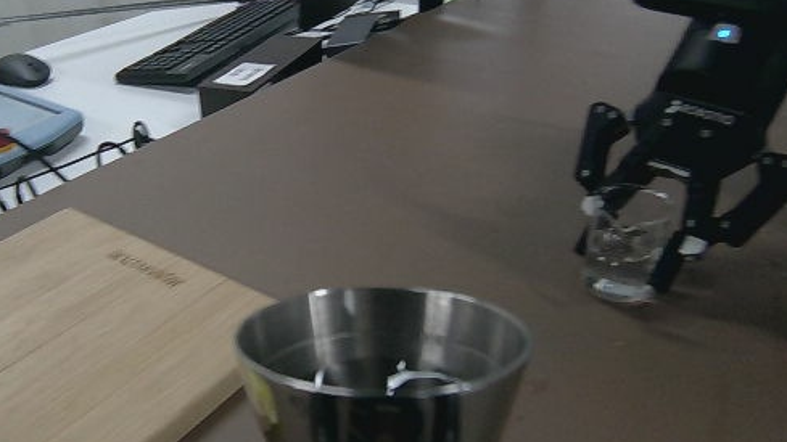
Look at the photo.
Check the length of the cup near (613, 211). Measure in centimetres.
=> About 7 centimetres, I think.
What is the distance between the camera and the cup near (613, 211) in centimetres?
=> Roughly 47 centimetres from the viewpoint.
